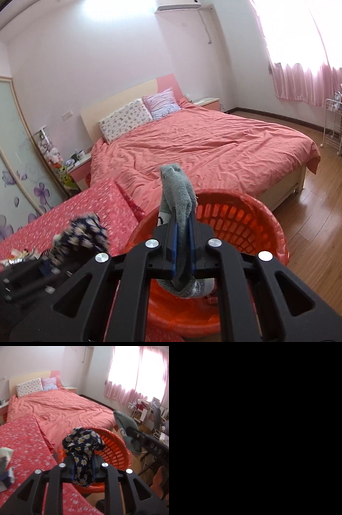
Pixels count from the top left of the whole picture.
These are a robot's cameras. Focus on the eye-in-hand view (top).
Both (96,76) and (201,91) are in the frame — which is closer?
(96,76)

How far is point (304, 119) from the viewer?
1.561 meters

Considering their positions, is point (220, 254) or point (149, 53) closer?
point (220, 254)

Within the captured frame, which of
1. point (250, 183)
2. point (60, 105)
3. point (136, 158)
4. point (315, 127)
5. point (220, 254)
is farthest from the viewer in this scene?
point (60, 105)

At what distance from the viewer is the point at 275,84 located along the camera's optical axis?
1.665m

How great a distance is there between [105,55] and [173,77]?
3.525 feet

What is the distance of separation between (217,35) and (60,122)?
114.31 inches

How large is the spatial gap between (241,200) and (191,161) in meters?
0.670

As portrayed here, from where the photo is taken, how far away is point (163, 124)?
1.760 metres

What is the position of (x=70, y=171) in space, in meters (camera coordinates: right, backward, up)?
(-1.299, -1.805, -0.010)

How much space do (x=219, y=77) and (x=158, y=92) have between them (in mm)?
1207

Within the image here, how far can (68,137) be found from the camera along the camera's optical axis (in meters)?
1.959

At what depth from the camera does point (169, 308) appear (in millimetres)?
211

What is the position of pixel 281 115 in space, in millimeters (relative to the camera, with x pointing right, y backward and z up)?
(1625, -1919, 832)

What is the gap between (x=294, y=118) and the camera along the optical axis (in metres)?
1.714

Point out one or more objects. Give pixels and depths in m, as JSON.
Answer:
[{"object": "coral bed", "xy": [210, 150], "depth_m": 0.955}, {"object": "grey sock", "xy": [177, 189], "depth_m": 0.109}]

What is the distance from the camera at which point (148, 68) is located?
1.994 m

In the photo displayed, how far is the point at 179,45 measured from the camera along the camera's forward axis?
198.1 cm
